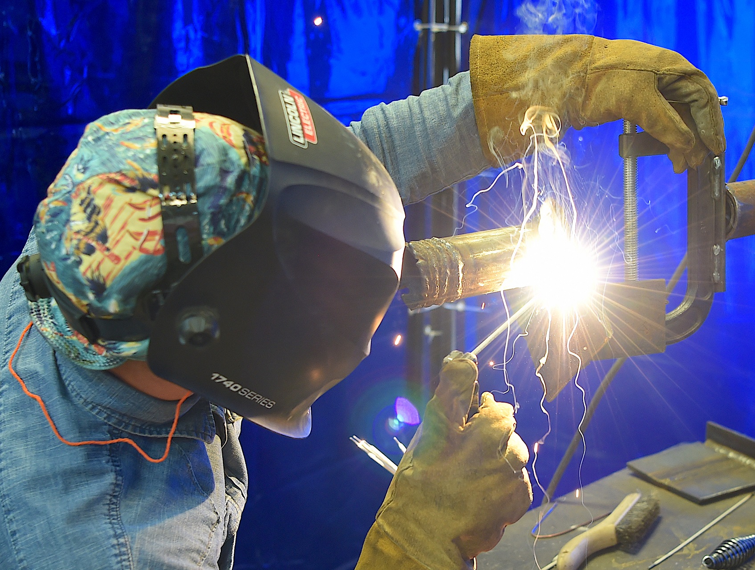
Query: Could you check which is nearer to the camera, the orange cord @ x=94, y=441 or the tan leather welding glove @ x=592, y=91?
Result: the orange cord
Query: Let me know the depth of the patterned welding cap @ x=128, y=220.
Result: 0.61 m
